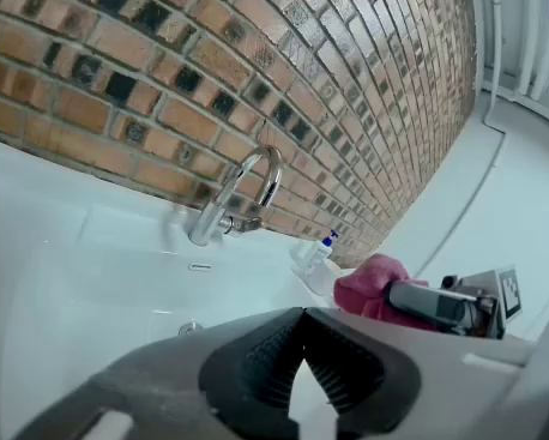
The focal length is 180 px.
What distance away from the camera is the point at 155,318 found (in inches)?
10.40

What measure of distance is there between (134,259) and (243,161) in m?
0.27

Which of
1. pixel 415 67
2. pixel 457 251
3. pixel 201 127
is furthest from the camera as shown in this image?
pixel 457 251

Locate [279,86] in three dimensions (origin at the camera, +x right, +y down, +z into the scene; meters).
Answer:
(0.005, -0.284, 0.332)

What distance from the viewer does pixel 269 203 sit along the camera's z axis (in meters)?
0.25

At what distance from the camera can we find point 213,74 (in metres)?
0.27

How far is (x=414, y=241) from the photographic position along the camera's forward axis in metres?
1.10

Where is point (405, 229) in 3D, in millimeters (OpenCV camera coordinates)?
(983, 79, 1154)

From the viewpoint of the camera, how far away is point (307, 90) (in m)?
0.36

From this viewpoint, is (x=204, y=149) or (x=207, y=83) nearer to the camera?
(x=207, y=83)

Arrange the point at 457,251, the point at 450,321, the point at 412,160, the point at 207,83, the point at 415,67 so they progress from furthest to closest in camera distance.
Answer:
the point at 457,251, the point at 412,160, the point at 415,67, the point at 207,83, the point at 450,321

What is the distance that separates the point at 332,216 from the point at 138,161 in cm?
67.2

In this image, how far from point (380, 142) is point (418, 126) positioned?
1.053 ft

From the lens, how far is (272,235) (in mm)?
596

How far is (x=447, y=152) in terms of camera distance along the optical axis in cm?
101.6

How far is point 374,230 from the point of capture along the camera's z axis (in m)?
1.08

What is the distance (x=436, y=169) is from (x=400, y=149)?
807 mm

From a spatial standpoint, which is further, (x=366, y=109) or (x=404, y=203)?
(x=404, y=203)

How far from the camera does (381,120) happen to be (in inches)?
20.33

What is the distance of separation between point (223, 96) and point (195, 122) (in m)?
0.07

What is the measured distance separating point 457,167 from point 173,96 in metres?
1.74

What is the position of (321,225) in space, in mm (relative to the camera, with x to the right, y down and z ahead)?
(196, 26, 731)

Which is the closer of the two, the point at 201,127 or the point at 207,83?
the point at 207,83
